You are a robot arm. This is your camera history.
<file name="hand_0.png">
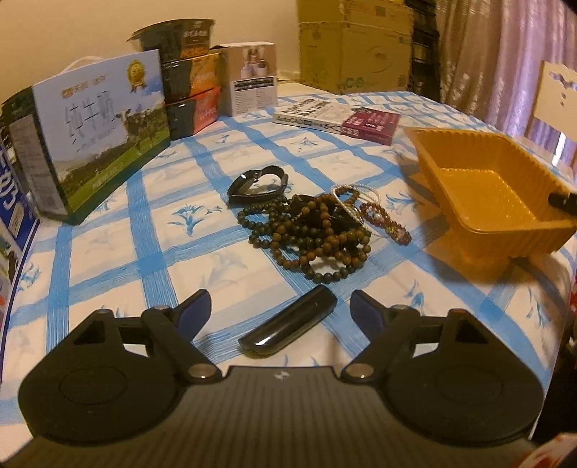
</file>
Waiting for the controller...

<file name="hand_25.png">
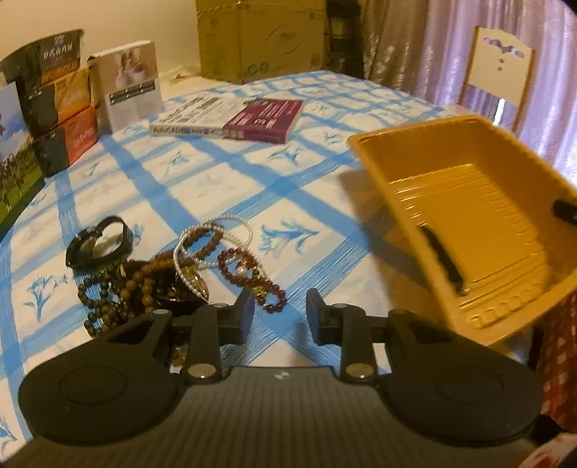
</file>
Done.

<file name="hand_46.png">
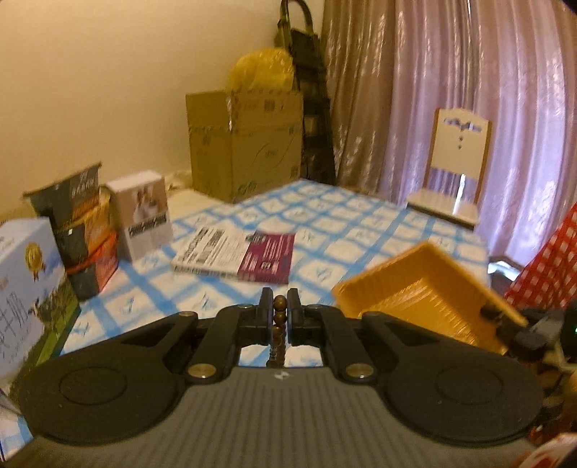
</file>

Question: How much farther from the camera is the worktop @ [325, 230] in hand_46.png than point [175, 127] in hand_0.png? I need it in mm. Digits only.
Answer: 256

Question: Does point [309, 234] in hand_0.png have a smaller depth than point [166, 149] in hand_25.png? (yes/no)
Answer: yes

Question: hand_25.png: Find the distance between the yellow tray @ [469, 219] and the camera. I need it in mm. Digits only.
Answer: 240

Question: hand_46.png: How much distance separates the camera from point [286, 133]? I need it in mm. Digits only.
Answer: 1008

